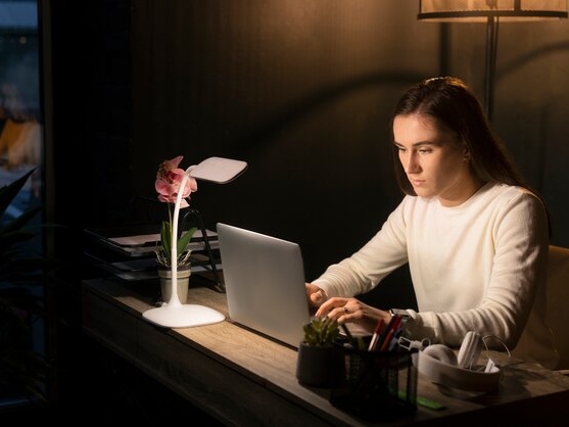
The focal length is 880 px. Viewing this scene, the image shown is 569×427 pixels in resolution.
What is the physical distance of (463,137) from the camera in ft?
7.31

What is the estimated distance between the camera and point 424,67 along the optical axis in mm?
3521

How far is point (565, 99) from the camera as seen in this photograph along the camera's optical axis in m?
3.32

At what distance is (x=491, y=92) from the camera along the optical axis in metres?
3.38

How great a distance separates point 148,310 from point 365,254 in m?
0.67

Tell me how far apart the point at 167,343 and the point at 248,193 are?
109cm

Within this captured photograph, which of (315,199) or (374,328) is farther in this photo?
(315,199)

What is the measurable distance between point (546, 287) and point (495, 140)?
0.40m

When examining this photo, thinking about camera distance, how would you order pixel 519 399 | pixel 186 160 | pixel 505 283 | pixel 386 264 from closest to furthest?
1. pixel 519 399
2. pixel 505 283
3. pixel 386 264
4. pixel 186 160

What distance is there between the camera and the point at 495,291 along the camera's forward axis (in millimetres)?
2053

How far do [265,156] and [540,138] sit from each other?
3.60ft

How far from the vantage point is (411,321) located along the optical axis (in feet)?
6.35

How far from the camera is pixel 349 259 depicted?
8.45 feet

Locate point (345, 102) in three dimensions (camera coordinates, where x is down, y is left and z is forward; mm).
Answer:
(-424, -235, 3368)

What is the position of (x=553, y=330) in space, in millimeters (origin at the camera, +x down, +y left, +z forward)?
(333, -766, 2512)

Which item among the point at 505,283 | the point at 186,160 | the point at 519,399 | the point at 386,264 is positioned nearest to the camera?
the point at 519,399

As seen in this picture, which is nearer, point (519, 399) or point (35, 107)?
point (519, 399)

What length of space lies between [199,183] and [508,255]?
4.24 ft

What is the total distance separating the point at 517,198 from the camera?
2.20 meters

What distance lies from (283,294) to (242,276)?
173mm

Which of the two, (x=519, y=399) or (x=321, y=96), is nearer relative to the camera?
(x=519, y=399)

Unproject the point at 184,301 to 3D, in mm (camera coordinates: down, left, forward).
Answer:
(235, 266, 2335)

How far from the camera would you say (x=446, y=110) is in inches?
86.9
